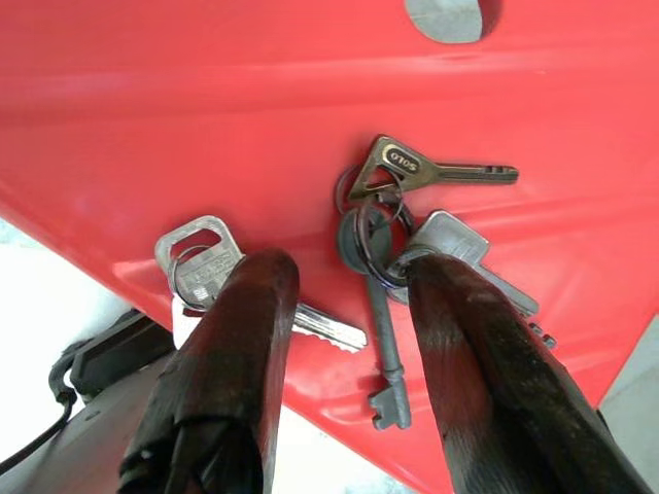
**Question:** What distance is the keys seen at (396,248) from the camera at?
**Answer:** 121mm.

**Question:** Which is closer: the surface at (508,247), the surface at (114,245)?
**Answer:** The surface at (114,245).

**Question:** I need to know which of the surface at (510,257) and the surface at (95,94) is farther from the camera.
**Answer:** The surface at (510,257).

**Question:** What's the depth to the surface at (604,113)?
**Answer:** 135mm.

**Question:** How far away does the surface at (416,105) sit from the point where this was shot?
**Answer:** 122mm.

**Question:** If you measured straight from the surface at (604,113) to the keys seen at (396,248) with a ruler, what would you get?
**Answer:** 87mm.

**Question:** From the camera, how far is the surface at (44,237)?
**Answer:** 106mm.

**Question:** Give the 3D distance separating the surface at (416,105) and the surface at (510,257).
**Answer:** 58mm.

